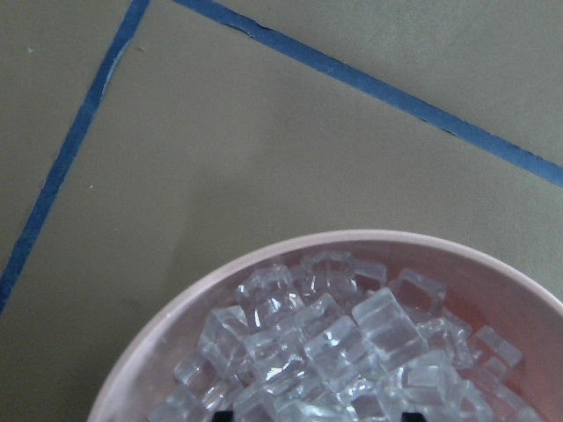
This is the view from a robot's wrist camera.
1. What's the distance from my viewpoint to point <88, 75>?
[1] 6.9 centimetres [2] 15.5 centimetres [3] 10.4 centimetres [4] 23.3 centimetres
[4] 23.3 centimetres
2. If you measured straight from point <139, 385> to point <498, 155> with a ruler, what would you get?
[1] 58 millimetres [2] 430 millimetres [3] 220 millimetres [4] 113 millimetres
[3] 220 millimetres
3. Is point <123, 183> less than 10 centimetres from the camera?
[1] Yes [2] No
[2] No
